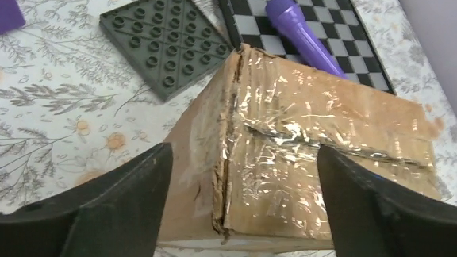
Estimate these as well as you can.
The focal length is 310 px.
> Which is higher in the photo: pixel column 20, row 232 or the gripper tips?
the gripper tips
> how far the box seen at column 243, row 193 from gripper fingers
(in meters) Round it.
0.02 m
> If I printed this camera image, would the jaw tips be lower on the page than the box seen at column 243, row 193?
no
